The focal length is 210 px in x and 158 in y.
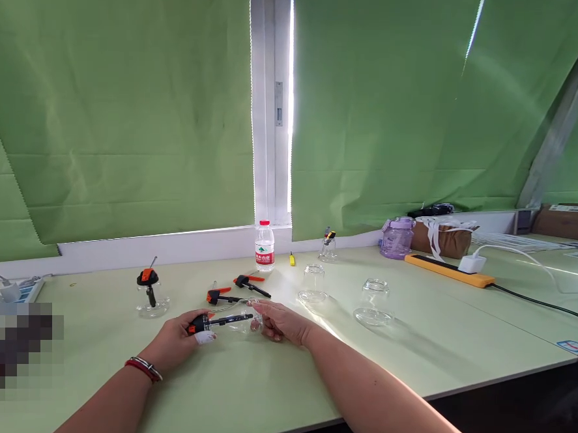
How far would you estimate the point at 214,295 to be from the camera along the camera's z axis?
1.581 ft

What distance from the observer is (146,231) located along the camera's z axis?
2.115 feet

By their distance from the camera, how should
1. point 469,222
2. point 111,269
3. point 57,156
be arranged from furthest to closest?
1. point 469,222
2. point 111,269
3. point 57,156

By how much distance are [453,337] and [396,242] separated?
47.9cm

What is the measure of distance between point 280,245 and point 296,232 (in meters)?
0.096

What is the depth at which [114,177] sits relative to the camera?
1.866 feet

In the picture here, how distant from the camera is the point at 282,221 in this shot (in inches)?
35.30

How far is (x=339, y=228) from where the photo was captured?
0.921 meters

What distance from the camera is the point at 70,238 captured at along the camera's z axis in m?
0.569

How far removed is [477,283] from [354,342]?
469mm

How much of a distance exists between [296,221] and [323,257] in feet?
0.686

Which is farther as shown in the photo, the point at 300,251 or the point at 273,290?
the point at 300,251

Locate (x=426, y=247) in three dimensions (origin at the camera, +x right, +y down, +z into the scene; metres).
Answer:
(0.514, 0.162, 0.899)

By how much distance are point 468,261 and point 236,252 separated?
690 millimetres

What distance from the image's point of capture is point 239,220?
0.745 meters

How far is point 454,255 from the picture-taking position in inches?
35.49

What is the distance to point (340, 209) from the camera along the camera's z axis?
906mm

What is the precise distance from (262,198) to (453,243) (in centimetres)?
75.1

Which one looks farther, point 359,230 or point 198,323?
point 359,230

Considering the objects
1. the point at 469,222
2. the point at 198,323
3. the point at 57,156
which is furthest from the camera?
the point at 469,222

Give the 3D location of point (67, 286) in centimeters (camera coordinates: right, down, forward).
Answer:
(-69.1, 29.2, 53.1)

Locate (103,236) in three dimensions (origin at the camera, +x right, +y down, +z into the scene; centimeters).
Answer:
(-62.1, 8.8, 59.9)

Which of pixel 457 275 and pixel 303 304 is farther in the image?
pixel 457 275
